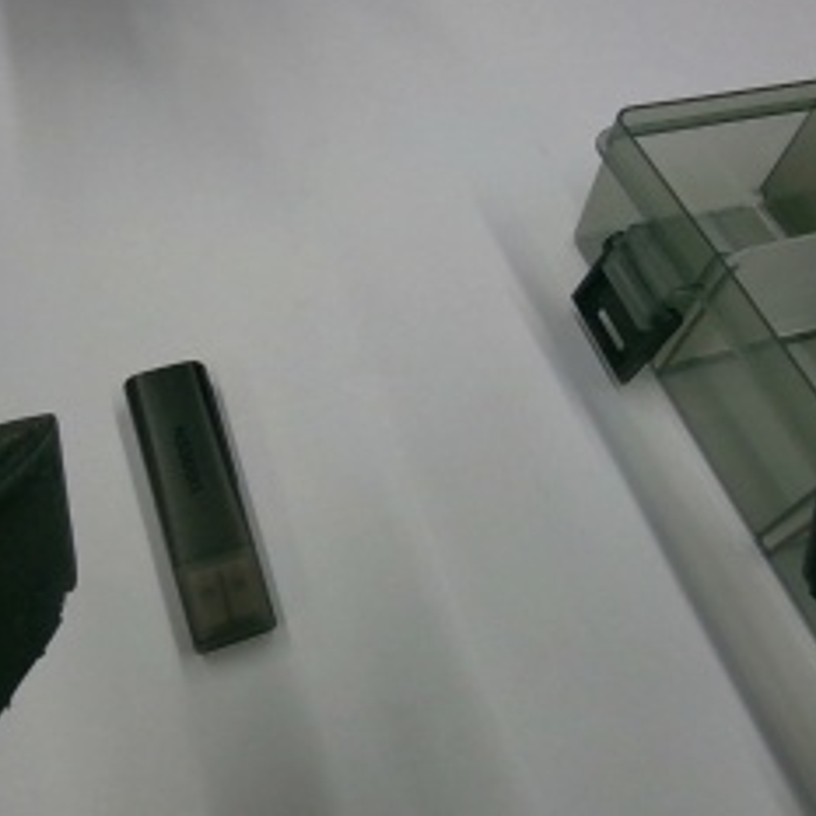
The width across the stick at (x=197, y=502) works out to 1.7 cm.
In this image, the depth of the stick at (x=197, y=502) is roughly 15.3 cm.
